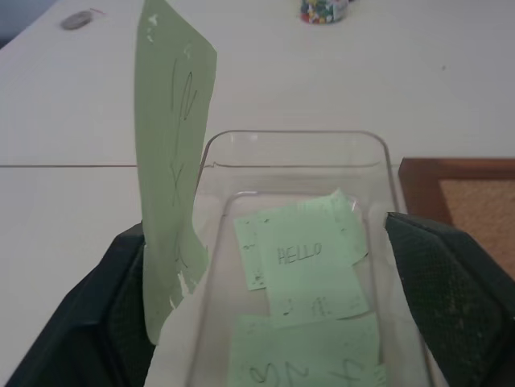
Would a 10 centimeters slot accommodate the green note near [314, 286] widthwise?
yes
Let me know the depth of the green note near [314, 286].
roughly 17.7 centimeters
